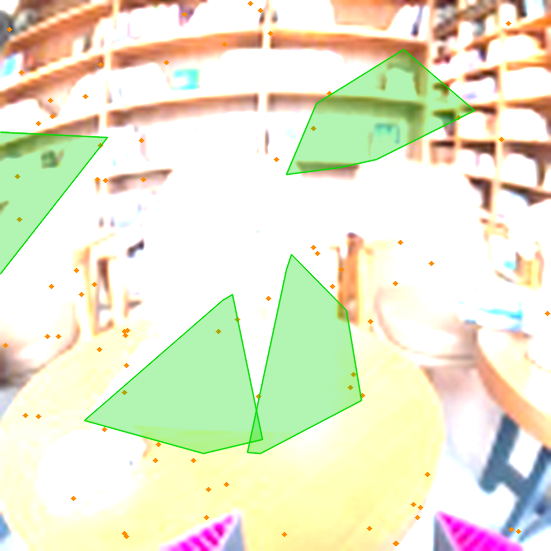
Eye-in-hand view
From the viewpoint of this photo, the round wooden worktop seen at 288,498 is 309 mm away.
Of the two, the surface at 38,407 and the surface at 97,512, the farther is the surface at 38,407.
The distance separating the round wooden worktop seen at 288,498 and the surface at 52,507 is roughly 237 mm.
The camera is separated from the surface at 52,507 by 291 mm.
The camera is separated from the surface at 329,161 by 2082 mm.
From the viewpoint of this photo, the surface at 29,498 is 299 mm away.
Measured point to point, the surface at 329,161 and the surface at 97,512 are 2020 mm apart.
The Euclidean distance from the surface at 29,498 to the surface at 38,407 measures 176 mm.
